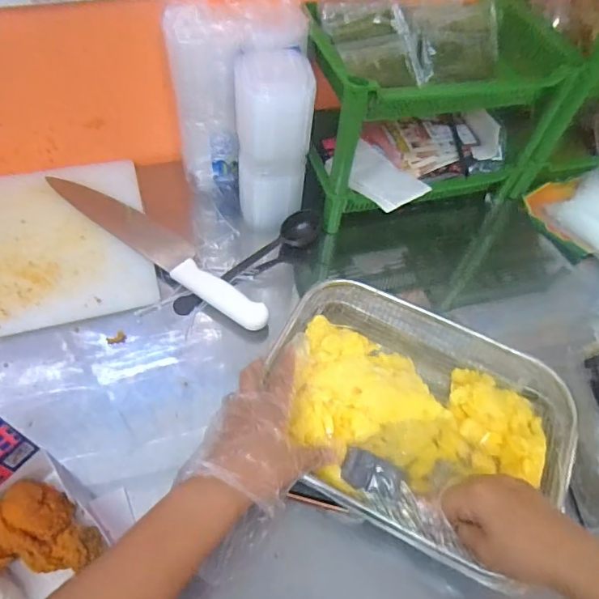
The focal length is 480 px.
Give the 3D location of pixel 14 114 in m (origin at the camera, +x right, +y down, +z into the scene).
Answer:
(-0.336, -0.218, 0.568)

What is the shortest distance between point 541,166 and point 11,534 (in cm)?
73.7

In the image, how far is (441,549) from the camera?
0.391 meters

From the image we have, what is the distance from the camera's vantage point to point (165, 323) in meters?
0.557

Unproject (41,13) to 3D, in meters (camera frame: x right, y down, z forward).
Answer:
(-0.272, -0.302, 0.509)

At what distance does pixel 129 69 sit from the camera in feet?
1.930

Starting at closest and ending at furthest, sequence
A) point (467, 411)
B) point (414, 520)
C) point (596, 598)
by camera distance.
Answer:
point (596, 598), point (414, 520), point (467, 411)

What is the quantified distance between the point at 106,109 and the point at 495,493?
608mm

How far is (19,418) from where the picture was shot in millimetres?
479

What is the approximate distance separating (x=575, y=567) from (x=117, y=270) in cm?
51.8

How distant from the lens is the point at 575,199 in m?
0.698

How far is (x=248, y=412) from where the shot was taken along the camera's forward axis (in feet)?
1.354

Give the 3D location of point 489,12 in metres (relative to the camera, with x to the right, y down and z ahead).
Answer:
(0.231, -0.350, 0.587)

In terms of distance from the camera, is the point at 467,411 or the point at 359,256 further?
the point at 359,256

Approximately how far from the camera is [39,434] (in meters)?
0.475

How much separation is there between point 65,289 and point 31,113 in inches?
8.65

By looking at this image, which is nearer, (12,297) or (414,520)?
(414,520)

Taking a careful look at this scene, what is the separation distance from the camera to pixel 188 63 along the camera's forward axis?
0.514m

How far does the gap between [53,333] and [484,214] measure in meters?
0.622

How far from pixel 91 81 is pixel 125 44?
60 millimetres

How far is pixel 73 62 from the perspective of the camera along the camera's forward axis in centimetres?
55.7

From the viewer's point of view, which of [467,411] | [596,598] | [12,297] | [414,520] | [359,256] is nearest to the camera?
[596,598]
